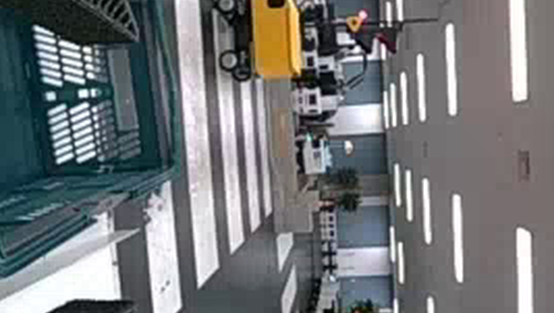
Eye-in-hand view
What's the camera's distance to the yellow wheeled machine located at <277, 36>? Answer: ~4.14 m
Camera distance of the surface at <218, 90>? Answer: ~4.12 m
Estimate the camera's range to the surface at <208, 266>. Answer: ~3.48 m
